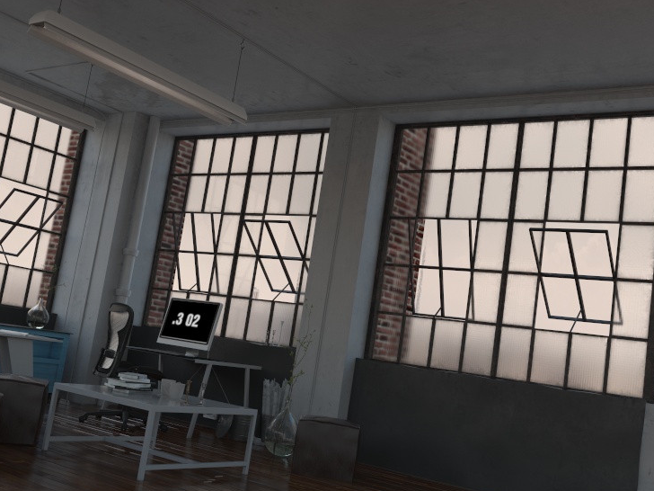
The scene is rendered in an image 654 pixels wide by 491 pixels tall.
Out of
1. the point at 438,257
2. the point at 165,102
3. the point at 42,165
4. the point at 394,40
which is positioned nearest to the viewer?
the point at 394,40

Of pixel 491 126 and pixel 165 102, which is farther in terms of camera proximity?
pixel 165 102

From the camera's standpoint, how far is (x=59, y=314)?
9045 millimetres

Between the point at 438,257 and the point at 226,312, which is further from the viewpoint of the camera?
the point at 226,312

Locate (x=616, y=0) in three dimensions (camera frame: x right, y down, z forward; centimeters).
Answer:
(177, -149, 483)

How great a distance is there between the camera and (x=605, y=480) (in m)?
5.86

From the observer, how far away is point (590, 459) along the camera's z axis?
19.5 ft

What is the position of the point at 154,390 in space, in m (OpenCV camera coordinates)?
(-1.28, 1.08, 5.95)

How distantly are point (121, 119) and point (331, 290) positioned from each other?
3469mm

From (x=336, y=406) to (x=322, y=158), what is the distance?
8.38 ft

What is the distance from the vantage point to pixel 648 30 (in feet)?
16.9

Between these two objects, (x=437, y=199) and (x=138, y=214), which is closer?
(x=437, y=199)

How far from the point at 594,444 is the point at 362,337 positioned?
7.47ft

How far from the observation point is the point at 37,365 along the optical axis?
8210 mm

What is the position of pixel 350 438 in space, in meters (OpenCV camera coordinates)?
(0.18, 1.43, 5.95)

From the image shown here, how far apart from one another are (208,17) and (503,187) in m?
2.89

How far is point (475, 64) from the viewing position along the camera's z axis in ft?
20.2

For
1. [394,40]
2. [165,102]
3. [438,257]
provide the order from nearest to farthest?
1. [394,40]
2. [438,257]
3. [165,102]

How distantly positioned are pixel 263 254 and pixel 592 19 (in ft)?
14.1

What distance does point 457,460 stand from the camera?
6.54 metres

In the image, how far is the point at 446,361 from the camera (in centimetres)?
694

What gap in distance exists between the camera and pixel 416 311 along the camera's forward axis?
24.2 ft

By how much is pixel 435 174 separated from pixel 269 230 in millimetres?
1799
